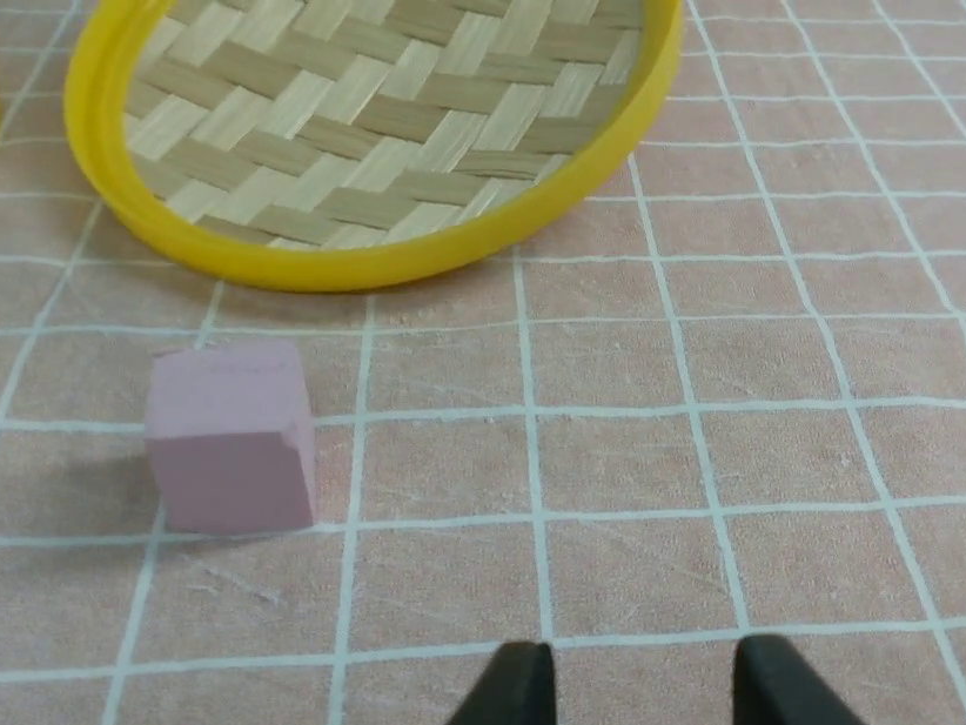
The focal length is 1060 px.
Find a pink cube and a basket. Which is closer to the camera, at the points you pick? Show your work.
Pink cube: pixel (229, 430), depth ≈ 24.8 cm
Basket: pixel (328, 145), depth ≈ 38.2 cm
Depths: 24.8 < 38.2
Closer: pink cube
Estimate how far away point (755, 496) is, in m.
0.29
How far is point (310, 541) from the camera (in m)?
0.27
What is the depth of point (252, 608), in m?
0.25
